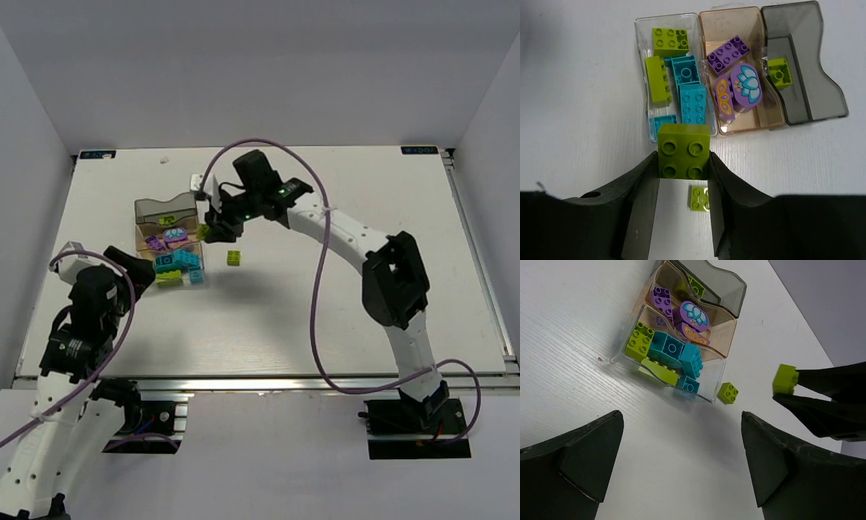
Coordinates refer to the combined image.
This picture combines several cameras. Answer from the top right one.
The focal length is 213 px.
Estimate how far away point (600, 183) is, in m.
0.291
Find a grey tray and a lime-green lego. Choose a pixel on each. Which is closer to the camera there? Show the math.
Grey tray: pixel (815, 86), depth ≈ 30.2 cm
Lime-green lego: pixel (683, 151), depth ≈ 12.5 cm
Depths: 12.5 < 30.2
Closer to the camera: lime-green lego
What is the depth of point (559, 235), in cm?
4.1
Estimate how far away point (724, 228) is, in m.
0.071
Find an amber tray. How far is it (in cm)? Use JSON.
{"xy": [758, 27], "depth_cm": 28.1}
